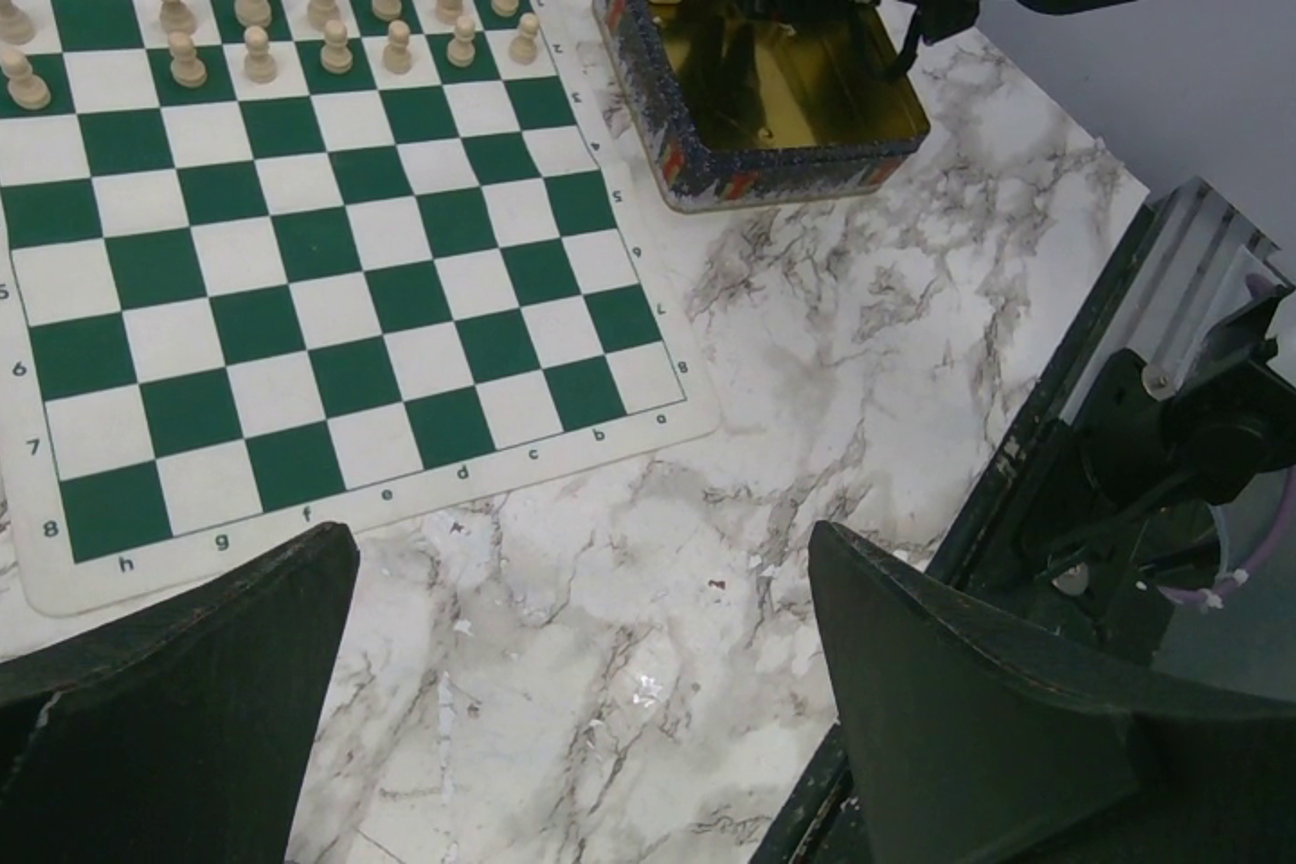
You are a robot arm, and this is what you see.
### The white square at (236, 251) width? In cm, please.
3.7

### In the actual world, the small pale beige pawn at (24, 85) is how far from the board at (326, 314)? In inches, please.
7.0

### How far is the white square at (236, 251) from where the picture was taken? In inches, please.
15.1

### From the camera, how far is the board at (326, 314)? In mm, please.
388

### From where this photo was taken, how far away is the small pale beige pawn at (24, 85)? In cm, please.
37.0

